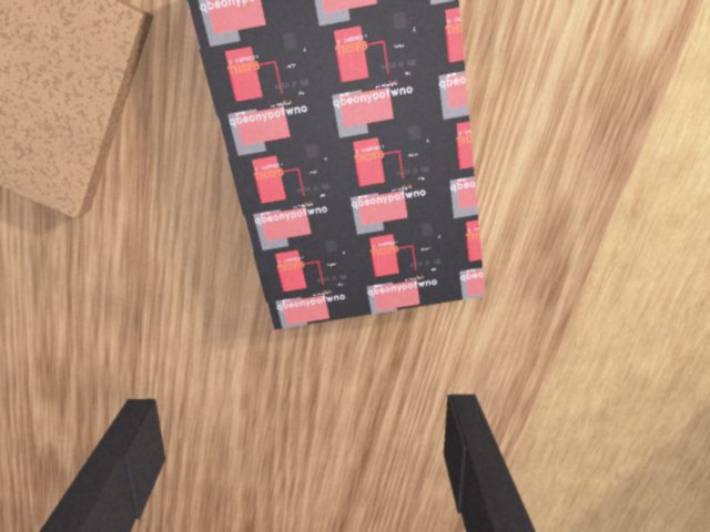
depth of the book at pixel <347, 151>: 35.6 cm
pixel <301, 128> depth (from camera): 35.0 cm
farther from lens, pixel <195, 49> or pixel <92, 280>: pixel <92, 280>
line length the book at pixel <347, 151> to pixel <275, 499>: 34.2 cm
far object pixel <415, 7> vs pixel <635, 464>: pixel <635, 464>
pixel <275, 499> observed depth: 51.8 cm
measured depth of pixel <77, 432>: 48.5 cm
